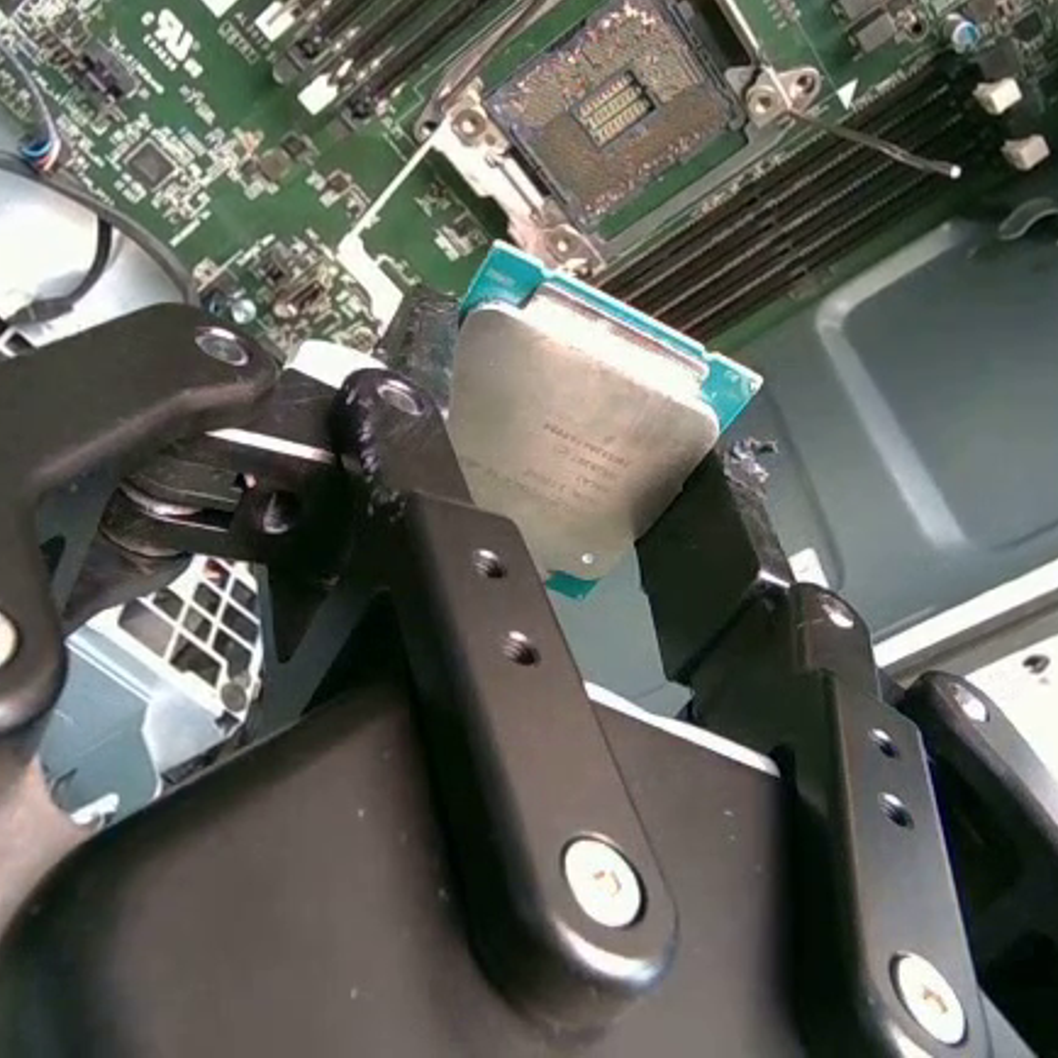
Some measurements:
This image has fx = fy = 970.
Measured across, the chip at (622, 101) comes to 6 cm.
The camera is separated from the motherboard by 27 cm.
The chip at (622, 101) and the motherboard at (342, 88) are 8 cm apart.
